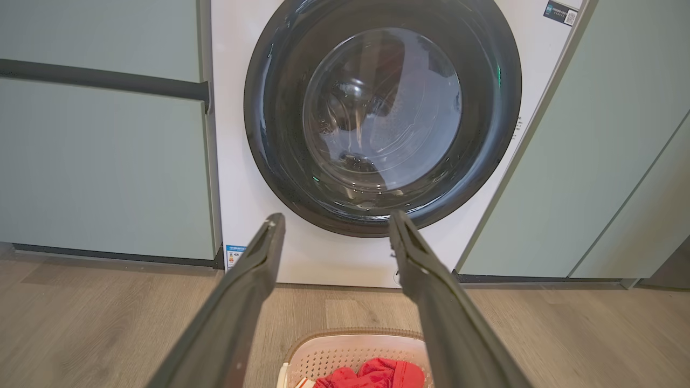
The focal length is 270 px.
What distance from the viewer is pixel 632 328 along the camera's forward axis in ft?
2.572

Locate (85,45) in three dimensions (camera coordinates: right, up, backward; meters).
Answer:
(-0.410, 0.225, -0.395)

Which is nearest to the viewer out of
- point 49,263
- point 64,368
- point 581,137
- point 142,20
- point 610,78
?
point 142,20

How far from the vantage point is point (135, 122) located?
465 millimetres

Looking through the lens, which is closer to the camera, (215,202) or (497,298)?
(215,202)

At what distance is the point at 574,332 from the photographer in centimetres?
74.5

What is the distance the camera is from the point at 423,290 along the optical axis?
0.241ft

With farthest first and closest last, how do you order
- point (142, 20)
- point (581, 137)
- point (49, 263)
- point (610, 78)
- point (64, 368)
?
point (49, 263), point (581, 137), point (610, 78), point (64, 368), point (142, 20)

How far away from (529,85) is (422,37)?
236 millimetres

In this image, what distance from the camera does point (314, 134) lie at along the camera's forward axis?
50.7 cm

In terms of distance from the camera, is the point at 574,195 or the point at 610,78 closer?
the point at 610,78

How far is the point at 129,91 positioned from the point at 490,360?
58.7 cm

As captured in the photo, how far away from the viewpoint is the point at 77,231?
57.1 cm

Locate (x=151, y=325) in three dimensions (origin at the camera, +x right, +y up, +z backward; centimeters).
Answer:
(-42.5, -30.9, -56.7)

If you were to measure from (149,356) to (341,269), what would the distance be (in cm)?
44.2

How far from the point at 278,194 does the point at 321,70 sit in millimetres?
242

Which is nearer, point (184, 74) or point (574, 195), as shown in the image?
point (184, 74)

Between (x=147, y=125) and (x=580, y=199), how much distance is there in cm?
100.9

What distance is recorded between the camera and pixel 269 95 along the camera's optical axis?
433 millimetres

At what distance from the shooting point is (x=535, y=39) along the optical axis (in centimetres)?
45.5

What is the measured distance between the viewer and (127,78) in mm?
428

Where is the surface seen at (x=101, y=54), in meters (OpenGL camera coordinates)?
(-0.391, 0.214, -0.404)

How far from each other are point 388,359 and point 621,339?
2.645 feet
